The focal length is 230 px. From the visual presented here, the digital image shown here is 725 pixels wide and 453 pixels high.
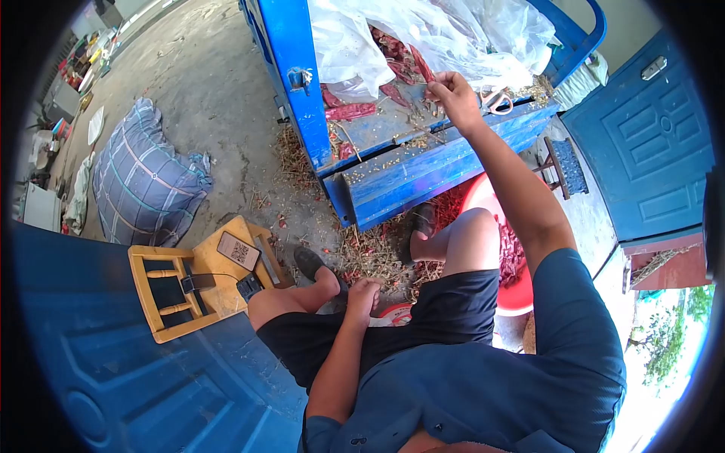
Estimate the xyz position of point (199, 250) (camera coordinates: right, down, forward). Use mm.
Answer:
(-589, 93, 647)

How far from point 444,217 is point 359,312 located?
69.0cm

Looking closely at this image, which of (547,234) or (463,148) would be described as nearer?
(547,234)

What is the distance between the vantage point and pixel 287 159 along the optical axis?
3.378ft

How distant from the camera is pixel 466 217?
561 millimetres

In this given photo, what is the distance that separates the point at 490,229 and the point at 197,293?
895 mm

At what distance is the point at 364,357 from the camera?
476 mm

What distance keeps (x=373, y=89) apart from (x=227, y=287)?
705 mm

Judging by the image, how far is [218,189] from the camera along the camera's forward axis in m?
0.99

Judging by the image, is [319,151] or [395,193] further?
[395,193]

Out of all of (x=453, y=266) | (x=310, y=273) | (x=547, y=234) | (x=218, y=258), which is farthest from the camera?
(x=310, y=273)

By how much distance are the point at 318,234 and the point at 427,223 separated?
470 millimetres

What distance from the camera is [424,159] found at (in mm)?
486

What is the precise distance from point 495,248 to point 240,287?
706 millimetres

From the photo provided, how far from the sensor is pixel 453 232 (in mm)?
588

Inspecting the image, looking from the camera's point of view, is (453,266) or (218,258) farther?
(218,258)

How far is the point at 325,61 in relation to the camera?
322mm

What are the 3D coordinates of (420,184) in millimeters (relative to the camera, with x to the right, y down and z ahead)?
(140, -109, 612)

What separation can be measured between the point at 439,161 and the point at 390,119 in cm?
16.5

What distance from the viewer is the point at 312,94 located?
0.23m

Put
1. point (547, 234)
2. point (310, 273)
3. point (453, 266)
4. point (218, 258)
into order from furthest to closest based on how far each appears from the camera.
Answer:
point (310, 273) → point (218, 258) → point (453, 266) → point (547, 234)

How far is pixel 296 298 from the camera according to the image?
0.55 m

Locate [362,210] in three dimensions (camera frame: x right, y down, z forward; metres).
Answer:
(-0.014, -0.034, 0.564)
